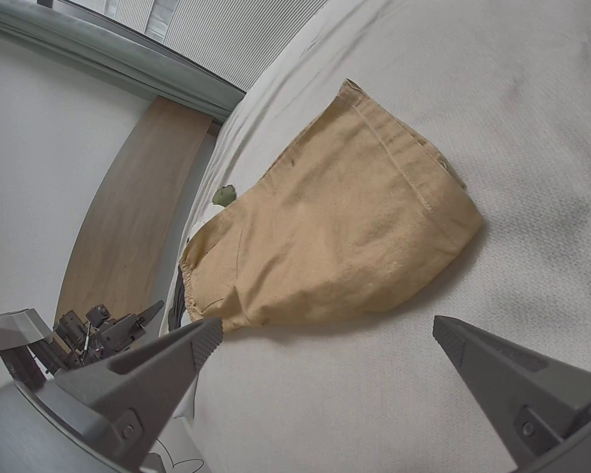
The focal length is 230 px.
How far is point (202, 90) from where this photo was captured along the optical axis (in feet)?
3.57

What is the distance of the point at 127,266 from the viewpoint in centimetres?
89.6

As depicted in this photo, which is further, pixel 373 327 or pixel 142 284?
pixel 142 284

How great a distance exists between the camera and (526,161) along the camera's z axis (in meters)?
0.08

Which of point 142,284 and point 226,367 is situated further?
point 142,284

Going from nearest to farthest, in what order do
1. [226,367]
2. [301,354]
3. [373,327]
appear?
[373,327]
[301,354]
[226,367]

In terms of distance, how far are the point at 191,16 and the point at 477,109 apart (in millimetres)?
1409

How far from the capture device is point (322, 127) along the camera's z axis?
270 millimetres

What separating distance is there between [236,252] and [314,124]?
0.692 ft

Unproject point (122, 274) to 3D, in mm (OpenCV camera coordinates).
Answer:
(-757, 182, 877)

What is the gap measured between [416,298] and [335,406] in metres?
0.11

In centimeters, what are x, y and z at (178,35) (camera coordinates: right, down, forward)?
(-69.4, -106.1, 89.5)

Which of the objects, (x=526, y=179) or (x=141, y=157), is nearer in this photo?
(x=526, y=179)

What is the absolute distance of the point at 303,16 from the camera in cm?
76.7

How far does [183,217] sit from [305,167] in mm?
1038

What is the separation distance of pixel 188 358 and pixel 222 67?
4.826ft

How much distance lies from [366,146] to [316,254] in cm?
11.0

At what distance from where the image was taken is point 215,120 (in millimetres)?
1308

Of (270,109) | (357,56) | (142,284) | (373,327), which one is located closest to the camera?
(373,327)

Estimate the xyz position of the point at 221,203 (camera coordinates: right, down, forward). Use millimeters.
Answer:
(-181, -77, 542)

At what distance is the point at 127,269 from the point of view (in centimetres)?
89.4

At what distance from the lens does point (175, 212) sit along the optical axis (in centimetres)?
111.1

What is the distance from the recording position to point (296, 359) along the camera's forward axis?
21.5 cm
